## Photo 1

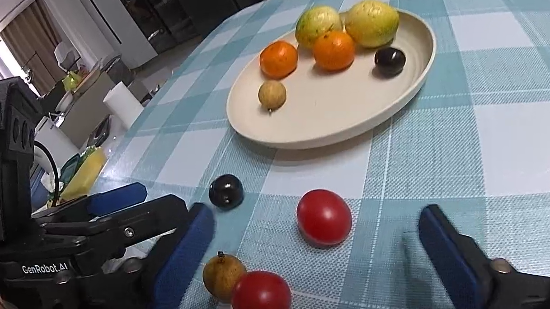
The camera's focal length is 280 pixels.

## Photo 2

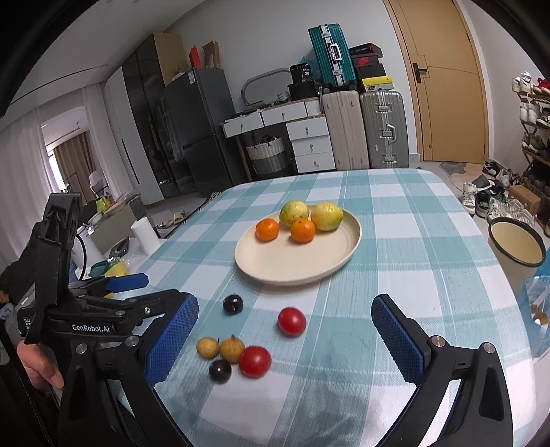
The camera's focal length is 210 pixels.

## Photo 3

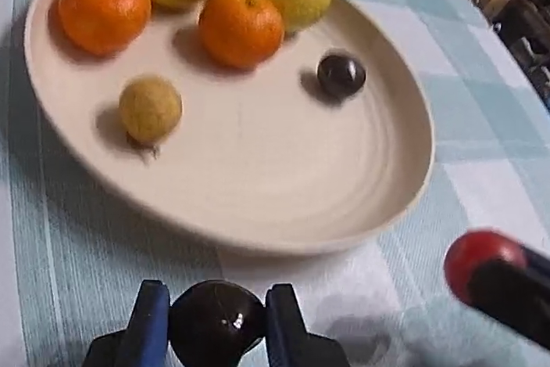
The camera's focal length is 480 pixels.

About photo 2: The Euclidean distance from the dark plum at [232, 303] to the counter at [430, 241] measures 301 mm.
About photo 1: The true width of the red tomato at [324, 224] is 30 mm.
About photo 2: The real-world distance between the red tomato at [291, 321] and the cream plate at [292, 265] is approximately 117 mm.
